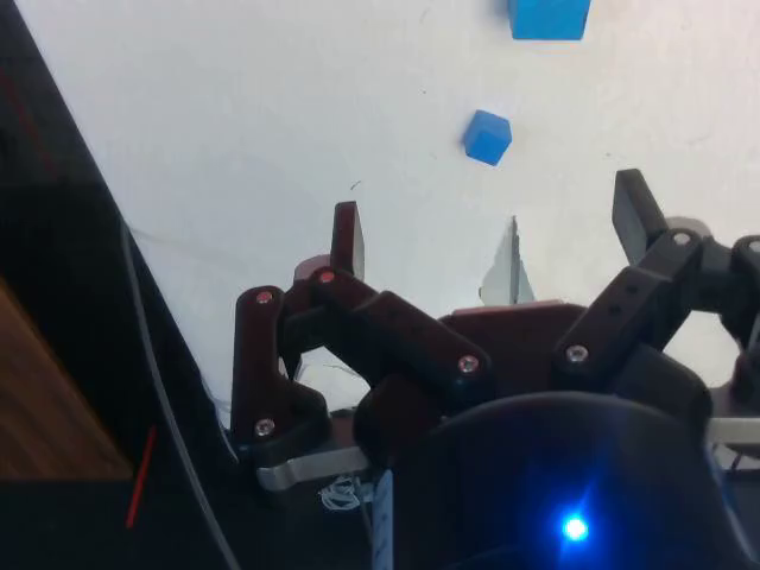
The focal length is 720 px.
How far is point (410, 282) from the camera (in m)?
0.761
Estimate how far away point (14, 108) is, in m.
1.347
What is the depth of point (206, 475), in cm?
120.6
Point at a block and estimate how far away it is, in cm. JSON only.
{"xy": [489, 133], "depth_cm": 58.7}
